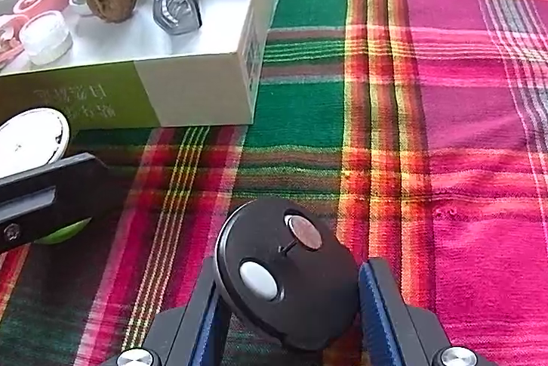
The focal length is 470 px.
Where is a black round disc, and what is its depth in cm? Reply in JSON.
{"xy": [295, 290], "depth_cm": 10.6}
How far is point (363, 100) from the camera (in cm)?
17.8
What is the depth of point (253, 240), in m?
0.111
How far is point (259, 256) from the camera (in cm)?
10.8
